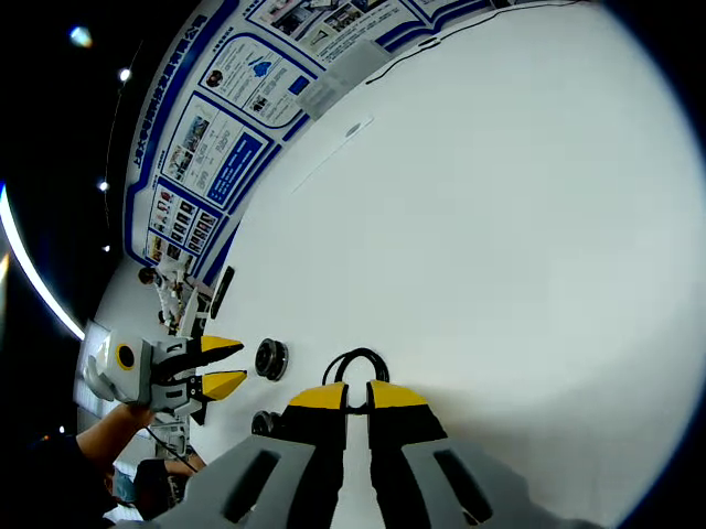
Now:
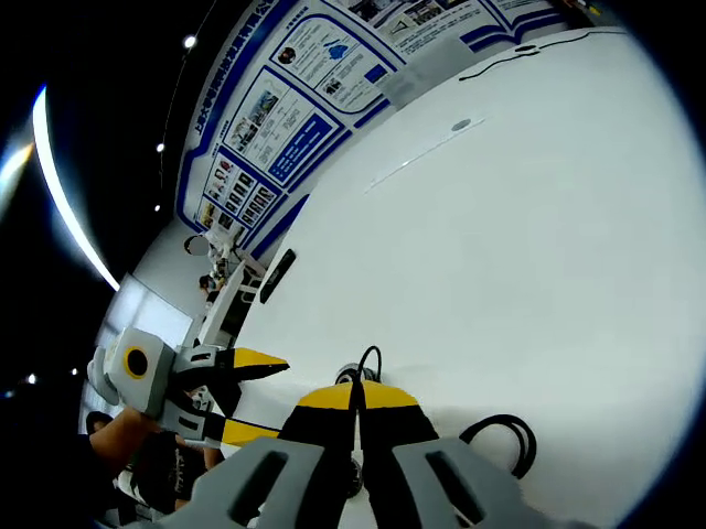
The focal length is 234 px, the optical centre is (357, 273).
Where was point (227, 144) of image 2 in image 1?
[166, 175]
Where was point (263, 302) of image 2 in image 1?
[213, 318]
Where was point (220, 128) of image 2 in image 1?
[157, 159]
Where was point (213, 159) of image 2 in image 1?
[154, 191]
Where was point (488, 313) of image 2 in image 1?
[348, 276]
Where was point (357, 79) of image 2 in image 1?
[282, 93]
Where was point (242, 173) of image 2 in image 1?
[182, 201]
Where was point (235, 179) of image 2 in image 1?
[177, 208]
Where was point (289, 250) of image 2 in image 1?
[228, 267]
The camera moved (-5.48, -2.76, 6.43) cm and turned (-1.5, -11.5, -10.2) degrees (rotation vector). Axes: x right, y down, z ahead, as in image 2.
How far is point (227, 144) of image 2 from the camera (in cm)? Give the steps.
Match in image 1: (166, 175)
Lens distortion: too large to triangulate
Estimated depth ≈ 216.1 cm
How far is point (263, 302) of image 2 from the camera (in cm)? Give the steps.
Match in image 1: (213, 318)
Lens distortion: too large to triangulate
Estimated depth ≈ 56.5 cm
